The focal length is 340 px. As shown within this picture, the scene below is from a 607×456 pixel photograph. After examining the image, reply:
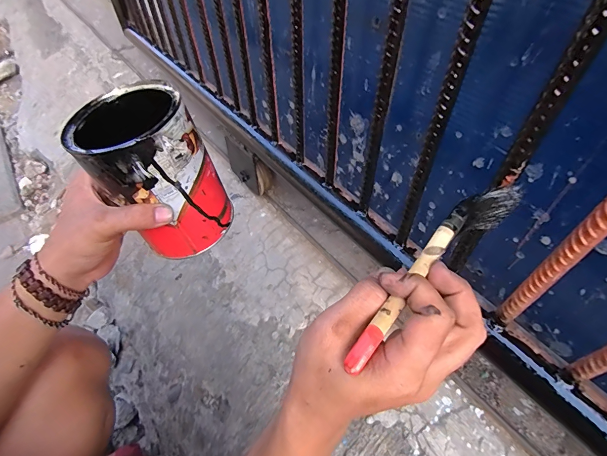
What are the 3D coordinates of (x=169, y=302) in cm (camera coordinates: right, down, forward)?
(-25.4, 14.1, 60.8)

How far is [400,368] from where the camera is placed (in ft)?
0.59

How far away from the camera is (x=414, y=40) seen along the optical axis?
0.38 meters

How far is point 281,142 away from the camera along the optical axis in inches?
19.43

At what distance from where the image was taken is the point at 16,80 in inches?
55.53

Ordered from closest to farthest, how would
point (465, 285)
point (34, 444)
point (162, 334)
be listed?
1. point (465, 285)
2. point (34, 444)
3. point (162, 334)

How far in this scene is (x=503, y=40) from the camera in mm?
305

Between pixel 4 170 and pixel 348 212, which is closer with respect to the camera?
pixel 348 212

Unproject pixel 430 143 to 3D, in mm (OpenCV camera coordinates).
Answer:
(101, -67, 281)

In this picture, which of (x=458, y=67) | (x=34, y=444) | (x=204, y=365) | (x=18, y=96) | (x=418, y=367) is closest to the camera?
(x=418, y=367)

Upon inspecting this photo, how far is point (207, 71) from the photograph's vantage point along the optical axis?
1.918 feet

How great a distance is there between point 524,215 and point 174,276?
0.55 m

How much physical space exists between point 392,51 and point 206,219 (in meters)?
0.21

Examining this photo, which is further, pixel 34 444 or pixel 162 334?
pixel 162 334

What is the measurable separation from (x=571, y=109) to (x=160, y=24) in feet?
2.41

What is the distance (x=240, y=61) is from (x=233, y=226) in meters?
0.27

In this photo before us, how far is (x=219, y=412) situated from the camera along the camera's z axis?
507 millimetres

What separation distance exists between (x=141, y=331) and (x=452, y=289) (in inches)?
23.30

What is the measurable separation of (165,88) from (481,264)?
399 millimetres

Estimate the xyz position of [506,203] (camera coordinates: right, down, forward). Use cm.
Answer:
(14.1, -1.7, 24.7)

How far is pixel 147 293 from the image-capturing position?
0.63m

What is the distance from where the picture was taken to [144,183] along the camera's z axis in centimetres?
25.9

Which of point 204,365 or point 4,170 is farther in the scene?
point 4,170
